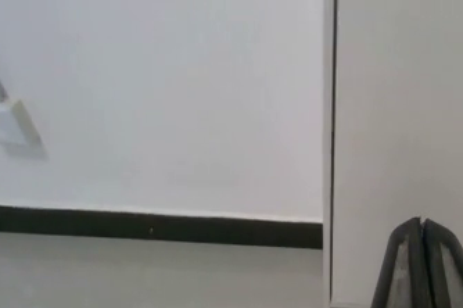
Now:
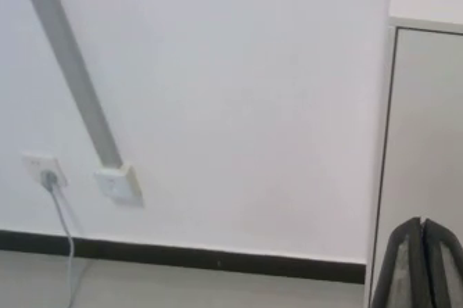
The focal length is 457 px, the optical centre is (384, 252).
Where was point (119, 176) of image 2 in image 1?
[3, 113]
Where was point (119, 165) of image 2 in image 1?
[2, 99]
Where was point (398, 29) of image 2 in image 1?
out of view
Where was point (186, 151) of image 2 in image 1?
[88, 75]
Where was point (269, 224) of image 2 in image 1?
[207, 175]
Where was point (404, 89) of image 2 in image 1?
out of view
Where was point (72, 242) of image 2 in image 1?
out of view
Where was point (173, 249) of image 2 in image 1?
[90, 213]
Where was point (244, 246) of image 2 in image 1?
[179, 206]
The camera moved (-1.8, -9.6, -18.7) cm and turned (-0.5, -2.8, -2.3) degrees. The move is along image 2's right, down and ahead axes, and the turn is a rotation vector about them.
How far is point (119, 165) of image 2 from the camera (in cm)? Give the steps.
Match in image 1: (2, 99)
Lens distortion: small
With the camera's turn undone = (2, 99) rotated by (0.5, 2.8, 2.3) degrees = (44, 86)
Parallax in y = 86 − 165 = -79 px
Pixels from centre = 86 − 252 = -166 px
Depth = (focal length × move down − pixels from centre × move ahead) ÷ parallax = (457 × (-9.6) − (-166) × (-18.7)) ÷ (-79) = (-4387.2 − 3104.2) ÷ (-79) = -7491.4 ÷ (-79) = 94.8 cm
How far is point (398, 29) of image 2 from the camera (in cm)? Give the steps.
Match in image 1: out of view, so can't triangulate
Depth by eye ≈ 45.9 cm
